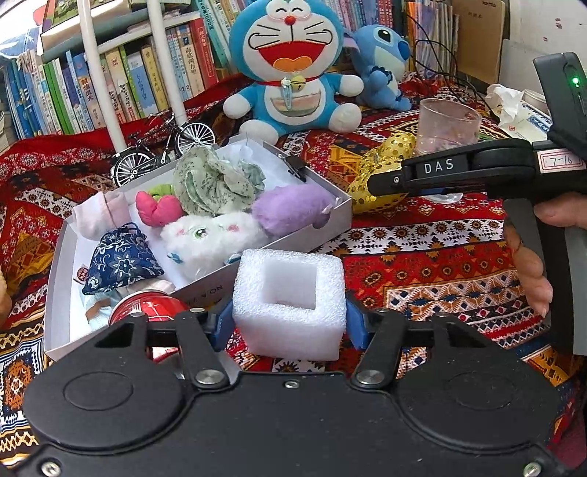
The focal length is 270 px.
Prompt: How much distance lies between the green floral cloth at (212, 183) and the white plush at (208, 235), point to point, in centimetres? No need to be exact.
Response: 7 cm

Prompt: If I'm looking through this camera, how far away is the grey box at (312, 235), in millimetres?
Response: 224 mm

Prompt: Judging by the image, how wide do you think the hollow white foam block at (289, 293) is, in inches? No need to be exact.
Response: 2 in

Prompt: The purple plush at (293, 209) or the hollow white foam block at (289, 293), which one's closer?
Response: The hollow white foam block

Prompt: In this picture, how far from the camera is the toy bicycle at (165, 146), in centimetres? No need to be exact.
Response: 39 cm

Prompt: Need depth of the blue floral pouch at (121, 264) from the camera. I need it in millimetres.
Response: 200 mm

